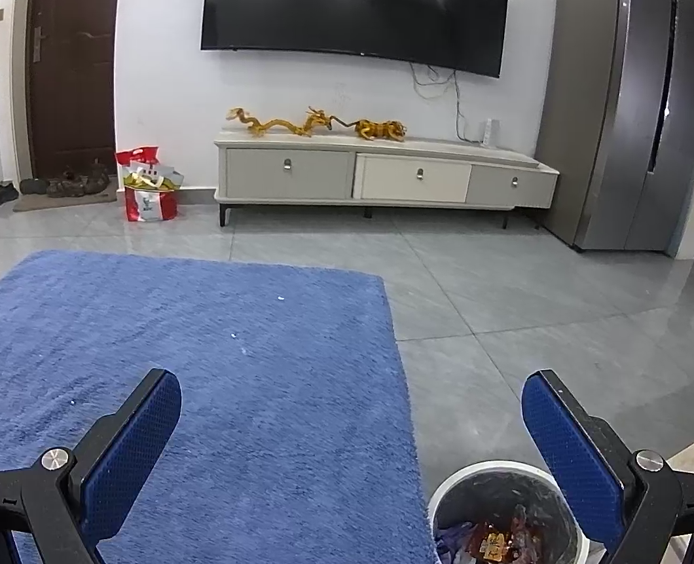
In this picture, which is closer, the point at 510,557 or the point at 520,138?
the point at 510,557

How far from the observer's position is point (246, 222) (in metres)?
1.885

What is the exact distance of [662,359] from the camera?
46.18 inches

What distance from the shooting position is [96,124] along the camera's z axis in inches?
86.24

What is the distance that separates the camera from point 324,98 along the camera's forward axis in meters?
1.874

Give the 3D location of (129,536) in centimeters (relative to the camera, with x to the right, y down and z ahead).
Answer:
(-15.8, 18.8, 22.0)

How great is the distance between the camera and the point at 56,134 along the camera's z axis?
2.149 meters

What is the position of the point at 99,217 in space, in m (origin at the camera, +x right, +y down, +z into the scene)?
(-1.307, -0.321, 1.821)

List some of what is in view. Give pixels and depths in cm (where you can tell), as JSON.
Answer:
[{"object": "blue rug", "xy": [186, 399]}, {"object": "trash bin", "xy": [507, 534], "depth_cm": 51.7}]

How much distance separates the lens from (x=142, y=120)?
1.752 m

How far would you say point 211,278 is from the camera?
0.529 m

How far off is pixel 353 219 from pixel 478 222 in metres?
0.726

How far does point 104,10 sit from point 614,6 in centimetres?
300.3

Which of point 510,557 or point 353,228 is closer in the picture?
point 510,557

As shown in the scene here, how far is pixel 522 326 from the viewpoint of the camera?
1.326m

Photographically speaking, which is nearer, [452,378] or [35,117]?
[452,378]

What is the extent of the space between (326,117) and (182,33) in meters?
0.851

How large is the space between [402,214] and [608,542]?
2151 mm
